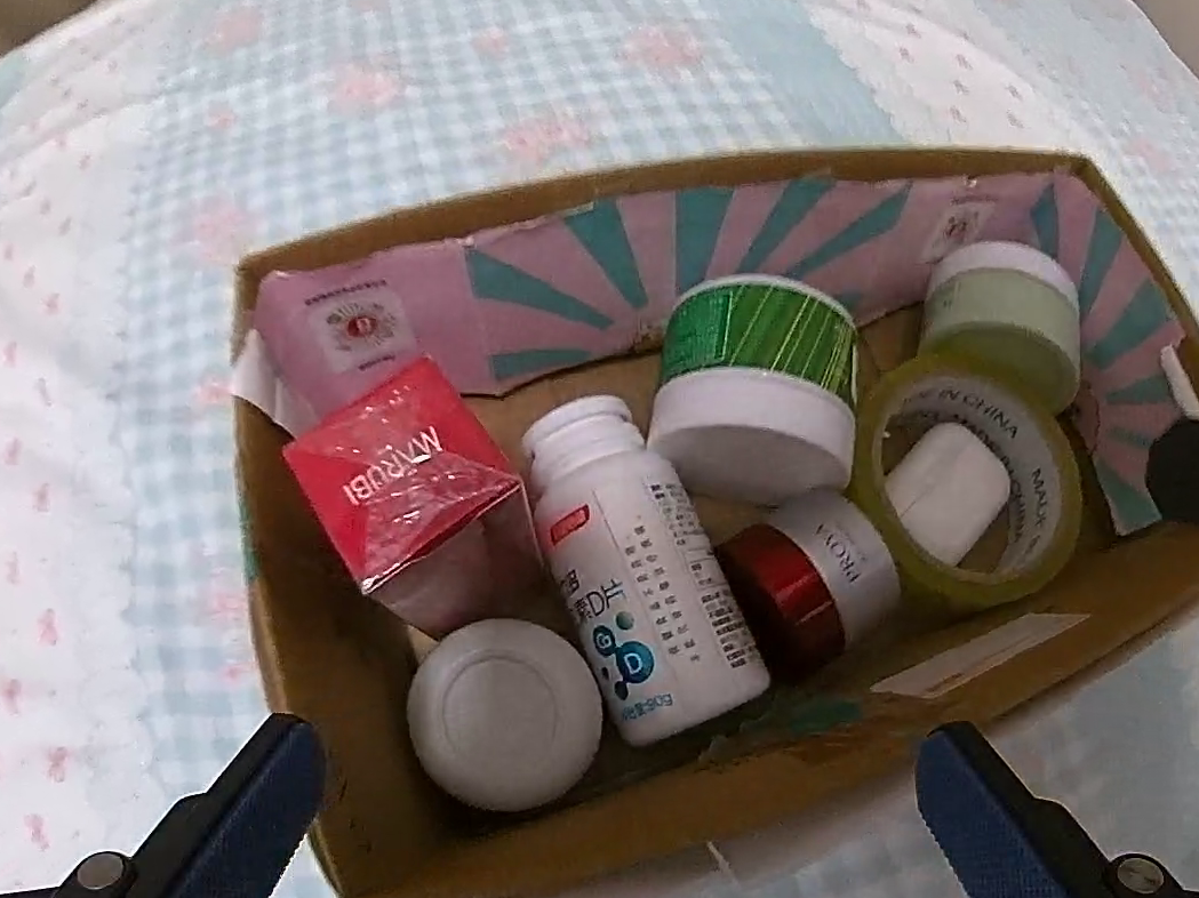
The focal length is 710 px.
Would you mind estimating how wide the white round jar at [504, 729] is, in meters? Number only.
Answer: 0.057
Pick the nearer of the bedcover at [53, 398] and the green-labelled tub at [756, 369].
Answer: green-labelled tub
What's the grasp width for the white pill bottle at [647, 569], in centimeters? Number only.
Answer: 4.7
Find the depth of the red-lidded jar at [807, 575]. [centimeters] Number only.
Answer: 20.8
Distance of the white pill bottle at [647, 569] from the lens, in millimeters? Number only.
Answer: 208
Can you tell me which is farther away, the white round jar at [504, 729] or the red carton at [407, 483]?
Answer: white round jar
